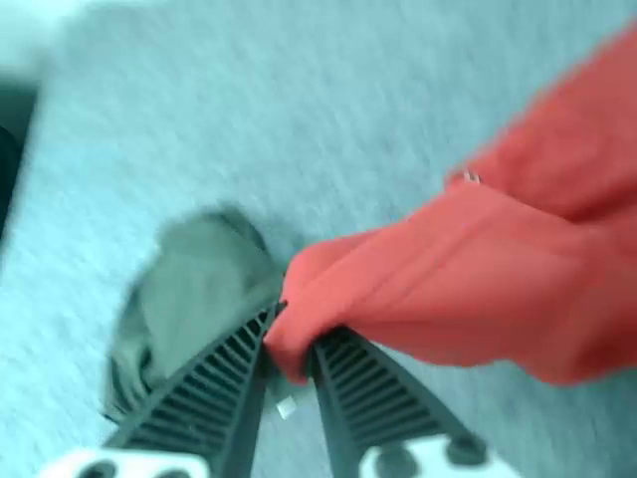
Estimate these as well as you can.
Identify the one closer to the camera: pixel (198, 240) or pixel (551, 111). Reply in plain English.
Pixel (551, 111) is the nearer one.

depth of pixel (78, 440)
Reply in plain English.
About 36.2 cm.

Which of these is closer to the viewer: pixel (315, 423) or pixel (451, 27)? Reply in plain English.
Pixel (315, 423), by the look of it.

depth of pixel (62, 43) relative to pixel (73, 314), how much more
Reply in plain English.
Pixel (62, 43) is farther by 11.9 cm.

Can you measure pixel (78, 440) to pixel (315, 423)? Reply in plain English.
~20.2 cm

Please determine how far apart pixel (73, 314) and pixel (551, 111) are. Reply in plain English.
I'd say 40.4 cm.

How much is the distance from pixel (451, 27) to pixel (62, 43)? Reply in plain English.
Around 44.0 cm.

